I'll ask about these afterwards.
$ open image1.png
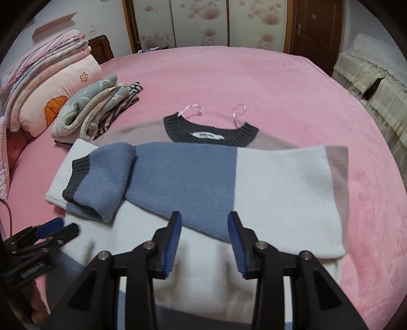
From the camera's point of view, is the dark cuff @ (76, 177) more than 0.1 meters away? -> yep
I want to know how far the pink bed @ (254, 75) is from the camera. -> ~0.45 meters
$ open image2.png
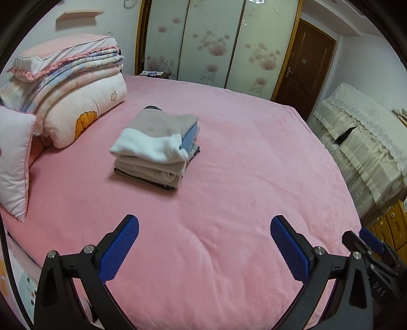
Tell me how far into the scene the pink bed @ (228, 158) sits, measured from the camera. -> ~0.62 meters
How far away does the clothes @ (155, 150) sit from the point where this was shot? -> ~0.40 meters
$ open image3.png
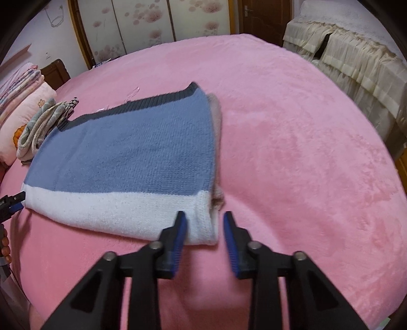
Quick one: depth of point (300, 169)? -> ~0.15 meters
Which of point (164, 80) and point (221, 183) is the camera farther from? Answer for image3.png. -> point (164, 80)
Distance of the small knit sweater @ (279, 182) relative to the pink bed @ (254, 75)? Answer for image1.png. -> ~0.46 meters
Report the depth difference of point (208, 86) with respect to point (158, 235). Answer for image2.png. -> ~1.00 meters
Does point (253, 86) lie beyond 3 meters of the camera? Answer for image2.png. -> nope
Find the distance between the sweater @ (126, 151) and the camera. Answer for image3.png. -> ~0.17 meters
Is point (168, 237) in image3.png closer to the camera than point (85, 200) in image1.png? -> yep
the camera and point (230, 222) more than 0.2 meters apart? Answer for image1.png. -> nope
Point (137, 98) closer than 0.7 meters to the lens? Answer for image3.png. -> yep
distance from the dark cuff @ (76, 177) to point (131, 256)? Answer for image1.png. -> ~0.21 meters
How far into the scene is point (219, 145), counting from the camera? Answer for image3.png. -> ~0.18 meters
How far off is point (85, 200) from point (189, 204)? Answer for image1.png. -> ~0.14 meters
